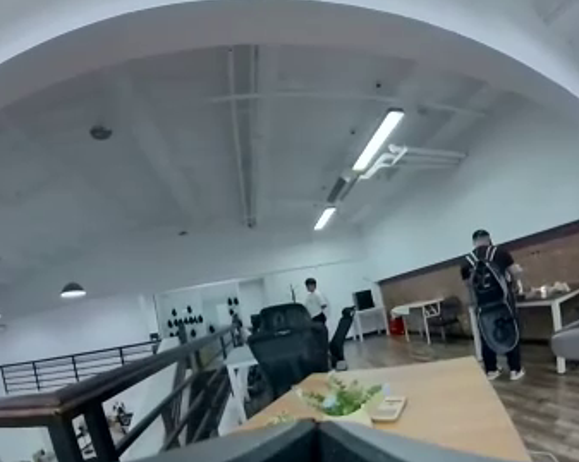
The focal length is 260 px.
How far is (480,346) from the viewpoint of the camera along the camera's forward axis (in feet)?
8.247

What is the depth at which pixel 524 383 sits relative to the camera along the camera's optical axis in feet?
4.953

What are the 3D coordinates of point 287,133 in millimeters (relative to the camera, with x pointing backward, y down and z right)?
(-3670, -1376, -38)

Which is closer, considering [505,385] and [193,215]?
[505,385]

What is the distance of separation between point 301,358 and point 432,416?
108.0 cm

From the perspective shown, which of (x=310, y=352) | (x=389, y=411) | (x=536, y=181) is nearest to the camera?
(x=389, y=411)

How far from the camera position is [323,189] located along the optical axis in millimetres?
5378

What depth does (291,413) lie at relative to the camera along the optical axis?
733 millimetres

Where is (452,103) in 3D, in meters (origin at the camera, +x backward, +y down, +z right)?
(-2.949, -1.753, 2.028)

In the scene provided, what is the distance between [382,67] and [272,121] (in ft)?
4.817

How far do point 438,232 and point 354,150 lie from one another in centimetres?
197.9

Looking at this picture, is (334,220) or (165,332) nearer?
(165,332)

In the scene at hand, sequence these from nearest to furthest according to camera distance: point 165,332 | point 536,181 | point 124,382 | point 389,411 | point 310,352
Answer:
1. point 389,411
2. point 124,382
3. point 310,352
4. point 536,181
5. point 165,332

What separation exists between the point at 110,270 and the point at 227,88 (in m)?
4.249

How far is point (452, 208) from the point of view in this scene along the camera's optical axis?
12.171ft

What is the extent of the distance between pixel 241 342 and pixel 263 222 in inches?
101.29

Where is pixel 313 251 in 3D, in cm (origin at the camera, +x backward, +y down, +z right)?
(-561.6, 43.8, 51.6)

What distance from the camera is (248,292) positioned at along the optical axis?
5.143m

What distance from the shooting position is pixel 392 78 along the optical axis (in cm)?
277.4

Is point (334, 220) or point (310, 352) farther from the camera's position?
point (334, 220)

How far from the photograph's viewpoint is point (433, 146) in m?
3.824

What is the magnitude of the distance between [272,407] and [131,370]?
55.1 centimetres

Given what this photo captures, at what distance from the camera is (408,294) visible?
4890mm
